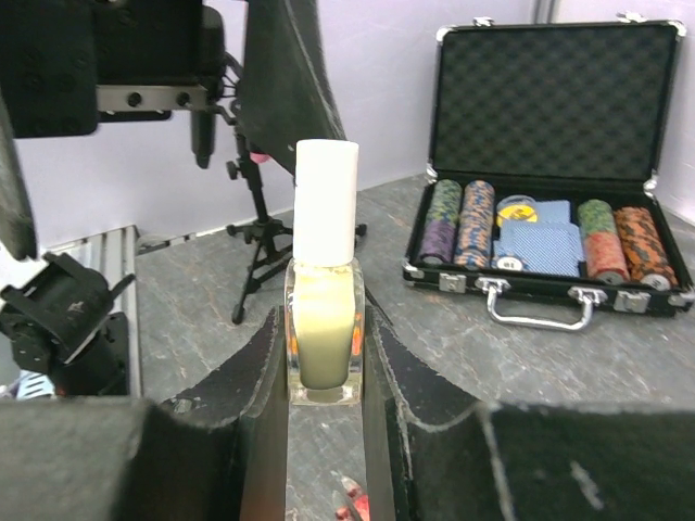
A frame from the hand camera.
Prompt: So how far away from us is pixel (601, 145) in this picture?
Response: about 64.2 centimeters

Prompt: Need depth of pixel (58, 478) from the camera.
Response: about 3.1 centimeters

Prompt: I want to know how far pixel (603, 335) is from the camera.
Response: about 49.0 centimeters

Prompt: Kindly provide the distance between pixel (683, 358) and pixel (573, 148).
Response: about 31.5 centimeters

Prompt: Is pixel (573, 148) or is pixel (336, 257) the farther one from the camera?
Response: pixel (573, 148)

Prompt: Along the viewing direction, how far away is pixel (683, 358)?
Response: about 46.1 centimeters

Prompt: What's the camera's distance to pixel (260, 250)?
Response: about 59.6 centimeters

